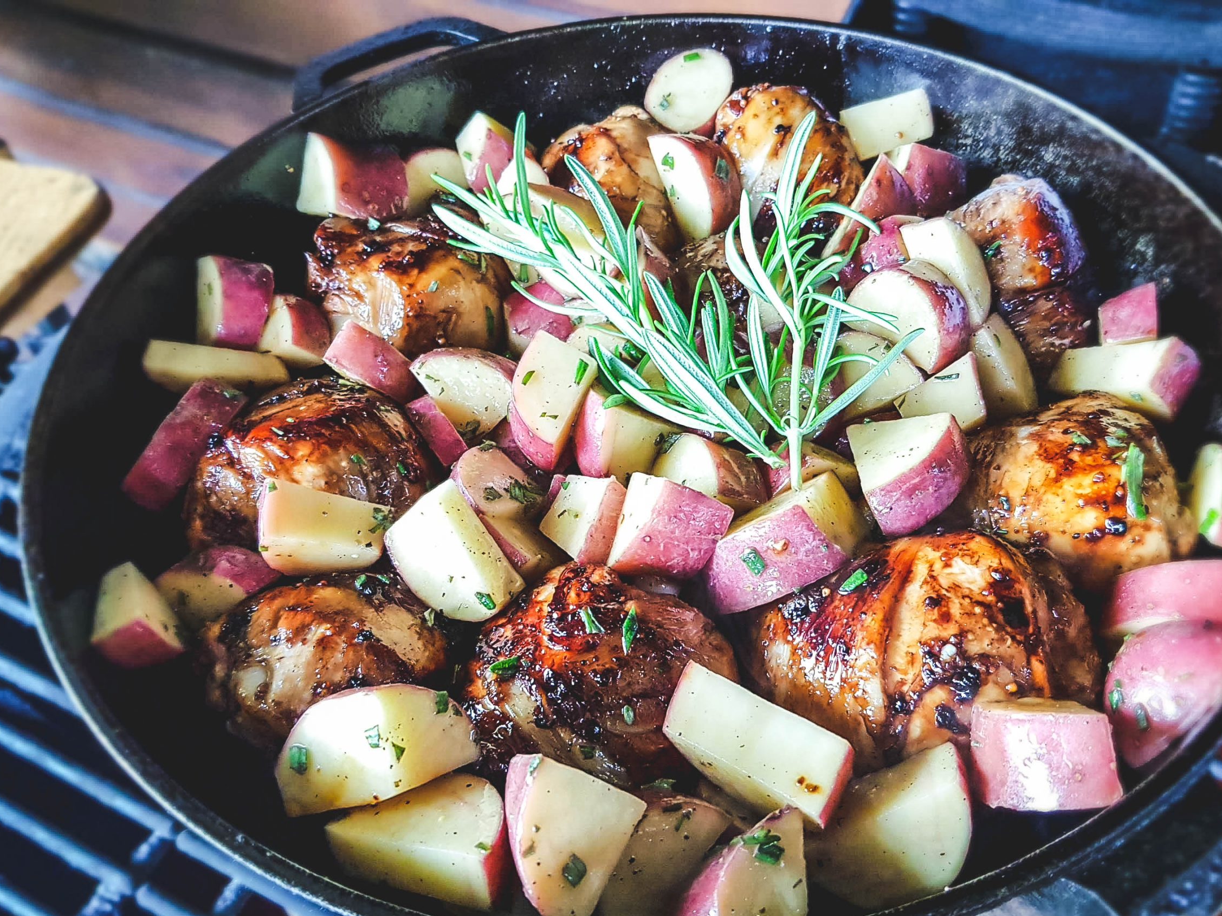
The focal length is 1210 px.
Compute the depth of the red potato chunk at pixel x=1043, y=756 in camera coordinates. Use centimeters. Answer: 30.1cm
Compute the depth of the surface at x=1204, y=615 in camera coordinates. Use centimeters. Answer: 32.3cm
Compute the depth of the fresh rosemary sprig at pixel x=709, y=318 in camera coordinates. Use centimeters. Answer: 35.1cm
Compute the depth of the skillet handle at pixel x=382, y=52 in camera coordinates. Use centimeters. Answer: 43.6cm
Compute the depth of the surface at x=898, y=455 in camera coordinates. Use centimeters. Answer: 34.8cm
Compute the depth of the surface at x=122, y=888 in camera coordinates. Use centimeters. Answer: 39.0cm
